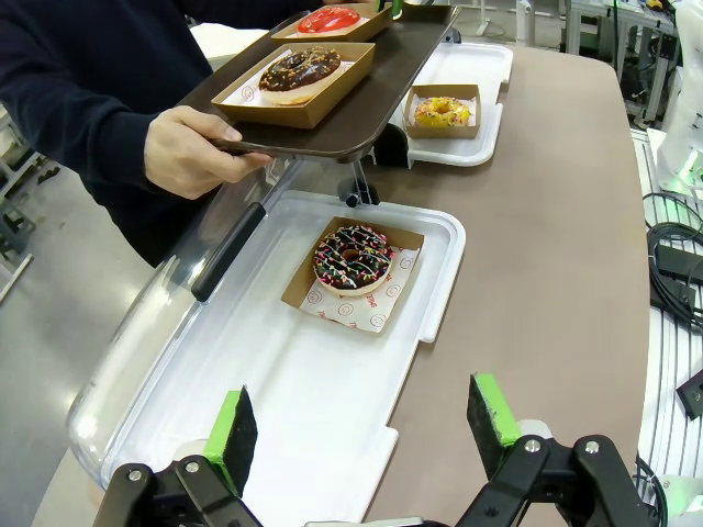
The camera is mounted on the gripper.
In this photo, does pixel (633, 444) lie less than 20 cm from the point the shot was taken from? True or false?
False.
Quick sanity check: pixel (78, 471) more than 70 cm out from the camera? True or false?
True.
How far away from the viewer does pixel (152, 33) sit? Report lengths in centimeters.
About 48.7 cm.
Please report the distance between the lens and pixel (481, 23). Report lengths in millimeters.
About 2727 mm.
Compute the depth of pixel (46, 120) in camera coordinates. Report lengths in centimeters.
About 35.1 cm.
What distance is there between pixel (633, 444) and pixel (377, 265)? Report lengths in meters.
About 0.354 m.
